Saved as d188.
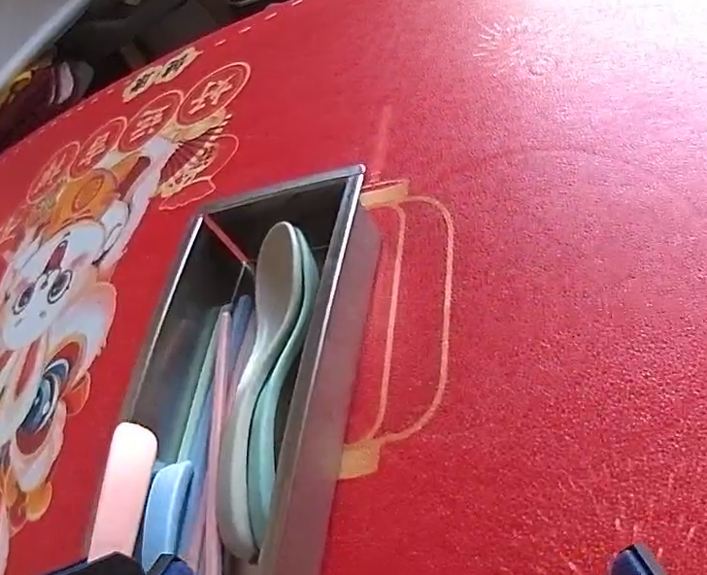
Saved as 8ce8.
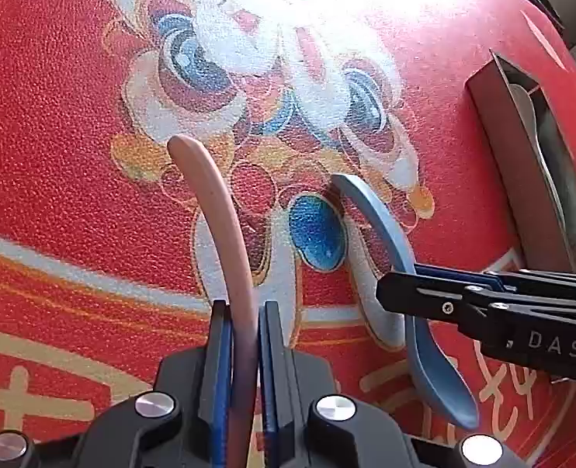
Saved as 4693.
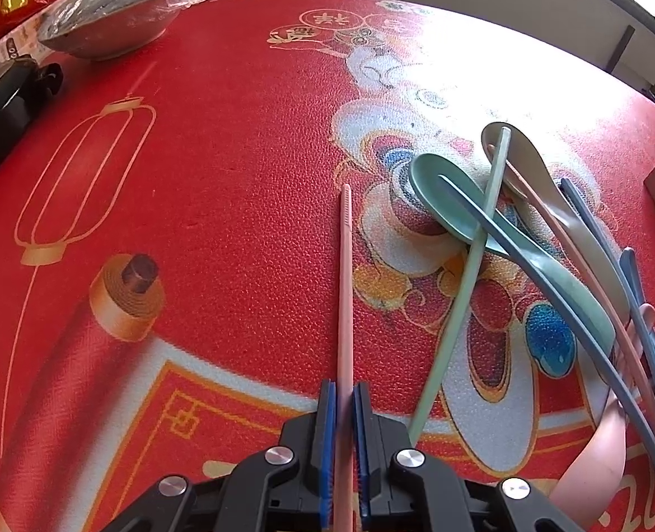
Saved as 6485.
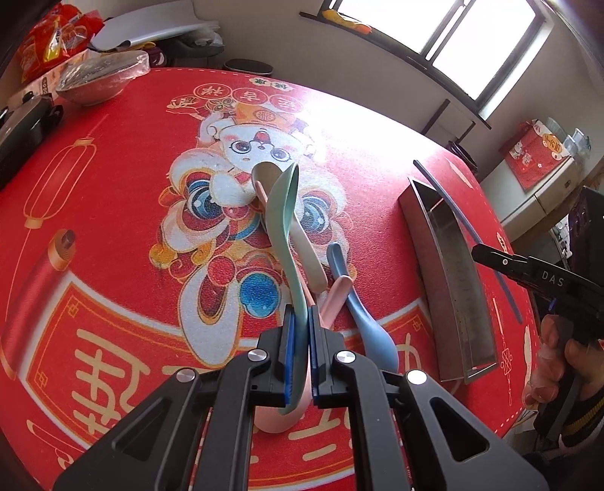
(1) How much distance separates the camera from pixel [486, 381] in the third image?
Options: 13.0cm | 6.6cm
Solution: 13.0cm
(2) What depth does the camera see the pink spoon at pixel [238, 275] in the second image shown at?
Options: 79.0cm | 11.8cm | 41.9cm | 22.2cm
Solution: 11.8cm
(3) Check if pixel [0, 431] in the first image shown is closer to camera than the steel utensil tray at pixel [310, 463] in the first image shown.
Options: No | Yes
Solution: No
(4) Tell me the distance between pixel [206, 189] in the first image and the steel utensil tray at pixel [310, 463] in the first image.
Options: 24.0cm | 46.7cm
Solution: 24.0cm
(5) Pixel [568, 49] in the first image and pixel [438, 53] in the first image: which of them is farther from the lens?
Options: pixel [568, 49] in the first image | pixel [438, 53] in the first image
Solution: pixel [438, 53] in the first image
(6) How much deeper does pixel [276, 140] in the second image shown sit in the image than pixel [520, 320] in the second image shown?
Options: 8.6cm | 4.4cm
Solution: 8.6cm
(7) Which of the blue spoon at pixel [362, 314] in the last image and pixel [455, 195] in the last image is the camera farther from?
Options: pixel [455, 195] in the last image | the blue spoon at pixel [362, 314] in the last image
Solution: pixel [455, 195] in the last image
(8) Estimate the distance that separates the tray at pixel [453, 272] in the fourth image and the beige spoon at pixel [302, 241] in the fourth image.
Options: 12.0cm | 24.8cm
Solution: 24.8cm
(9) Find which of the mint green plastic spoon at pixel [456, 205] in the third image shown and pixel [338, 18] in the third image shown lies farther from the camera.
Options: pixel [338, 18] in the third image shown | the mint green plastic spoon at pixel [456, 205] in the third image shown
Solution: pixel [338, 18] in the third image shown
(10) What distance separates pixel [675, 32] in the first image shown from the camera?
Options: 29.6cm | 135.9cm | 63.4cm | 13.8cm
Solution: 29.6cm
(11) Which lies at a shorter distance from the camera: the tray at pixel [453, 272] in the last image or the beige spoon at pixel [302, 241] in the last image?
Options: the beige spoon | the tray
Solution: the beige spoon
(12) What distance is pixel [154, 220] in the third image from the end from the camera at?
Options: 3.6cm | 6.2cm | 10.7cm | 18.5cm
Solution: 18.5cm
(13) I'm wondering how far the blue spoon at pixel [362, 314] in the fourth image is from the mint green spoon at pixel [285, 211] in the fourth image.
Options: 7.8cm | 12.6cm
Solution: 12.6cm
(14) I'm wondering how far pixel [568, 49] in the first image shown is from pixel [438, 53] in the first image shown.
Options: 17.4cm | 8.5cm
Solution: 8.5cm
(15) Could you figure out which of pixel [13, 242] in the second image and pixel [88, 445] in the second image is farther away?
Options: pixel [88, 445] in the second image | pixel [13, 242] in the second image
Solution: pixel [13, 242] in the second image
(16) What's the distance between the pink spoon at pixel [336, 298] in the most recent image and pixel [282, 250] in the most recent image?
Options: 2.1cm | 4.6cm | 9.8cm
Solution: 9.8cm
